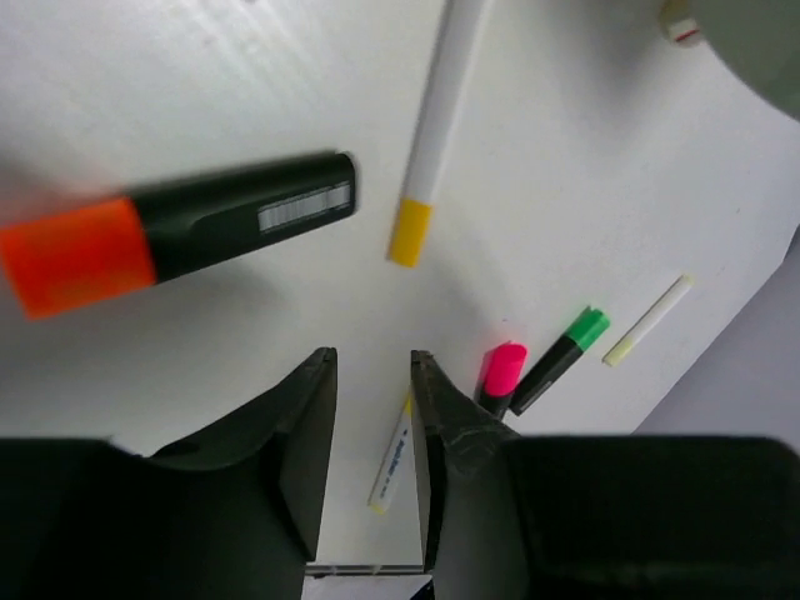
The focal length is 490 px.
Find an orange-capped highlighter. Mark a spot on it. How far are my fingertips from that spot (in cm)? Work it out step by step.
Where the fingertips would meet: at (372, 360), depth ≈ 14.9 cm
Orange-capped highlighter: at (81, 256), depth ≈ 12.5 cm
Ahead = object depth − fingertip depth = 12.5 − 14.9 = -2.4 cm
Right of the fingertips ≈ -7.4 cm
Down from the fingertips ≈ -2.9 cm
Straight-line distance = √(ahead² + right² + down²) = √((-2.4)² + (-7.4)² + (-2.9)²) = 8.3 cm
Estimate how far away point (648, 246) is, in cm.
39.4
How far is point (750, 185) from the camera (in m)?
0.470
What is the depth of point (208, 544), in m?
0.055
